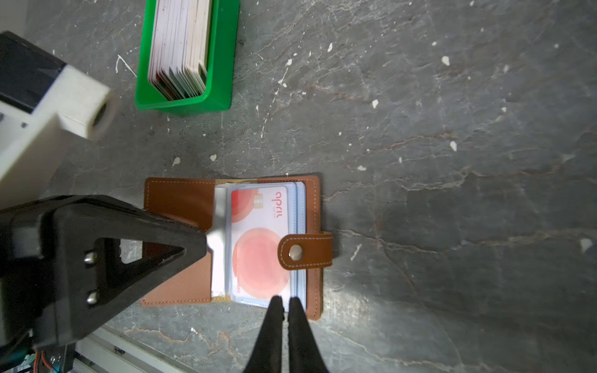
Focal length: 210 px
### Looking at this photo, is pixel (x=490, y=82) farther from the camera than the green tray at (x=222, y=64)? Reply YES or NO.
NO.

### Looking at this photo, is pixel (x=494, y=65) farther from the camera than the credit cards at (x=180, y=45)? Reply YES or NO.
NO.

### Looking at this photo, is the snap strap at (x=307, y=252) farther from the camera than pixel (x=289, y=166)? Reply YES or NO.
NO.

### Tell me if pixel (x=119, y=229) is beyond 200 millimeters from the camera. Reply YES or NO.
NO.

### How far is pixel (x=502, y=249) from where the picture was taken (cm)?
12.6 centimeters.

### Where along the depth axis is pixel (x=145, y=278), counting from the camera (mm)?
136 millimeters.

